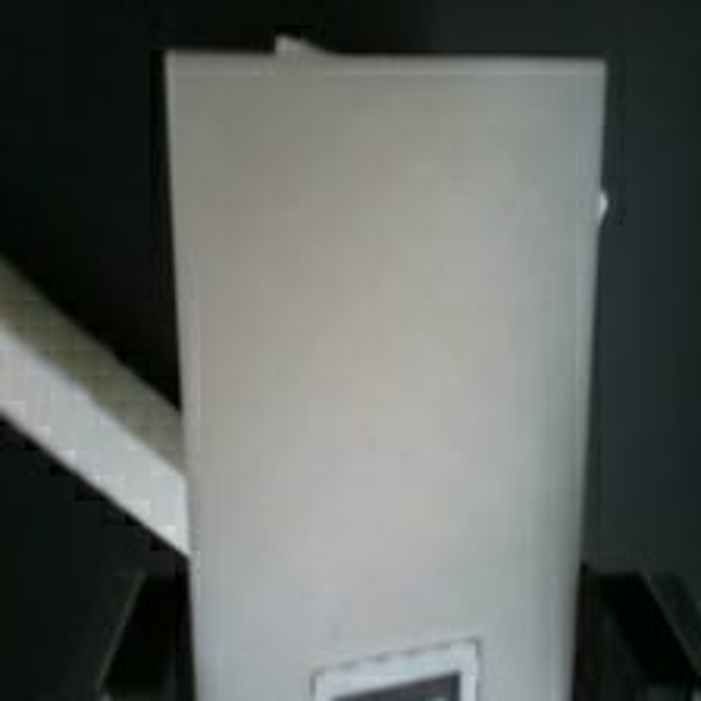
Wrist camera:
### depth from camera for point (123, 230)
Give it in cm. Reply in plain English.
The estimated depth of point (123, 230) from the camera is 23.0 cm.

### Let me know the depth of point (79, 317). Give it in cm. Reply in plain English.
In camera coordinates, point (79, 317) has a depth of 23.7 cm.

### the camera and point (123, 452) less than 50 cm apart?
yes

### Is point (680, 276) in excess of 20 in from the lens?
no

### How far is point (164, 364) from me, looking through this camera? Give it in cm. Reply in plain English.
Point (164, 364) sits 24.3 cm from the camera.

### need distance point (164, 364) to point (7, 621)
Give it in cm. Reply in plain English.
The real-world distance between point (164, 364) and point (7, 621) is approximately 11.9 cm.

